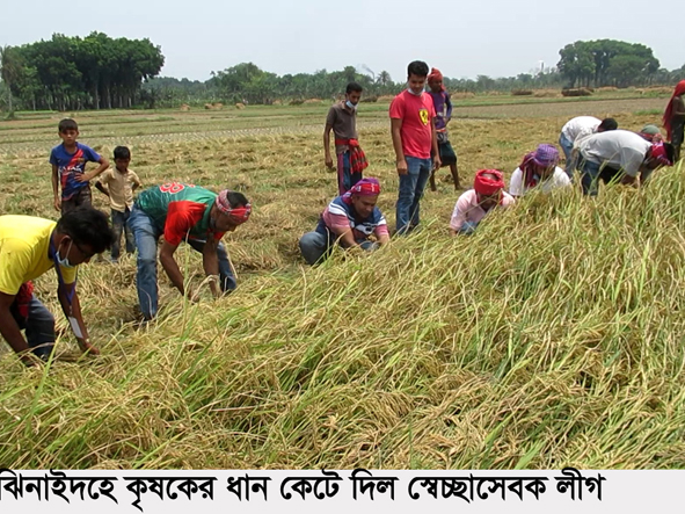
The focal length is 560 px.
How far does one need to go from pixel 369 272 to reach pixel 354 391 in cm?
102

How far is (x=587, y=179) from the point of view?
5.10m

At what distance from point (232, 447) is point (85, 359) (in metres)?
0.99

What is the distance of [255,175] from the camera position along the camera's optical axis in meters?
9.24

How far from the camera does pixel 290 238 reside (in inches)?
222

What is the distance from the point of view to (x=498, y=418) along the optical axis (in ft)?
7.48

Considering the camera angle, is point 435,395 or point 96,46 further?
point 96,46

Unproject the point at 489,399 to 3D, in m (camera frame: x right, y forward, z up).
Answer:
(0.61, 2.37, -0.59)

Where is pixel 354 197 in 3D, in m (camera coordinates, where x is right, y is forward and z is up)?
(0.09, 4.23, 0.44)

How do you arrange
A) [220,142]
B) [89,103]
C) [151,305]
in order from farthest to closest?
[89,103] > [220,142] > [151,305]

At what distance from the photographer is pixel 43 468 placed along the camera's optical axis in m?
1.89

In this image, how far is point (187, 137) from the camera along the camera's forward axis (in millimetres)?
17803

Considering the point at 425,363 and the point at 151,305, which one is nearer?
the point at 425,363

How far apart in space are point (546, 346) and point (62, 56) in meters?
55.2

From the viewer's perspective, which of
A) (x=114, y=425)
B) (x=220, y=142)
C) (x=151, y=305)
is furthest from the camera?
(x=220, y=142)

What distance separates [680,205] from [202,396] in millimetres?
3459

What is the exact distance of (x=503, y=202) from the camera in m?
4.13

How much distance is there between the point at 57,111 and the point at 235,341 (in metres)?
49.0

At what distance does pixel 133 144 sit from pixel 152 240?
42.1 feet

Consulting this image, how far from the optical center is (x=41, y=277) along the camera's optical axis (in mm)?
4342

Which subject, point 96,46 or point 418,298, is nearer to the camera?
point 418,298

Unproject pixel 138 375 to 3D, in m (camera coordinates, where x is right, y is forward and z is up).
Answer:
(-0.84, 2.29, -0.49)

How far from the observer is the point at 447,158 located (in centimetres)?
716
